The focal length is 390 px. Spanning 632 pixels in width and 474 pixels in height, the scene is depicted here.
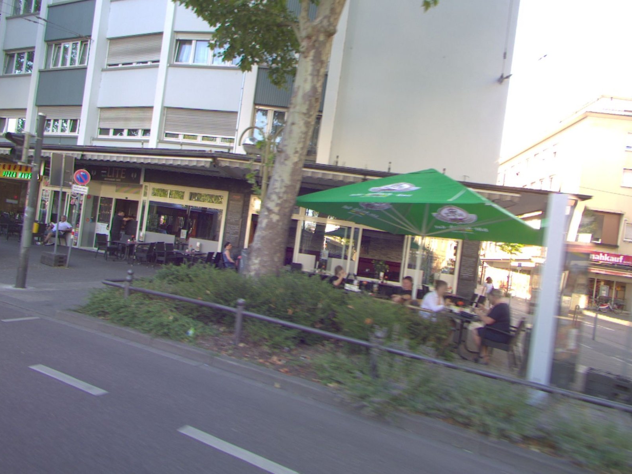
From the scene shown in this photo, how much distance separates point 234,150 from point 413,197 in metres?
8.63

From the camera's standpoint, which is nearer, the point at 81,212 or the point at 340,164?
the point at 340,164

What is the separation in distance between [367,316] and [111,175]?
14.1 metres

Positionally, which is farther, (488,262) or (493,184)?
(488,262)

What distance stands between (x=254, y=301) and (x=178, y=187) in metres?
10.1

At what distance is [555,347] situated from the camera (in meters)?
4.36

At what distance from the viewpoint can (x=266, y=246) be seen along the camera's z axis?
706cm

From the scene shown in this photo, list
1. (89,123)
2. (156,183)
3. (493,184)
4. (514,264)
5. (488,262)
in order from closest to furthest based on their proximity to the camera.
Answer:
1. (493,184)
2. (156,183)
3. (89,123)
4. (514,264)
5. (488,262)

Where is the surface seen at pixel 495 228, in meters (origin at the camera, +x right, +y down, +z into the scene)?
(3.81, -0.16, 8.33)

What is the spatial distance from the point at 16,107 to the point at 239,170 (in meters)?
13.4

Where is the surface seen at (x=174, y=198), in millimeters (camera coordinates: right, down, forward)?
(-5429, -1397, 14940)

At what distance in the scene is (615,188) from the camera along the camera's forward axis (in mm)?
32858

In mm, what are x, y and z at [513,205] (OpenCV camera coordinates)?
(6161, -936, 12233)

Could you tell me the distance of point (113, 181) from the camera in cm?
1549

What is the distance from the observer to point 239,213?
14.0 metres

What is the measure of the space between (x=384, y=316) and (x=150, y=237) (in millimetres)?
12130

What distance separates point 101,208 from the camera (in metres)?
16.7

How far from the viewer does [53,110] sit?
17064mm

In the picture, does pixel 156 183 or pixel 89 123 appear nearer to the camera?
pixel 156 183

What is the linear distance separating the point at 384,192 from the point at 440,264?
482 inches

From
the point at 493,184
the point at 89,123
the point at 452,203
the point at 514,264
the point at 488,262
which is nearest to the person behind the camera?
the point at 452,203

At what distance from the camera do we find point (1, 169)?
18.3 metres

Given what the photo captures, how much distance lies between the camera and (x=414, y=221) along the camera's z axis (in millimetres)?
8972
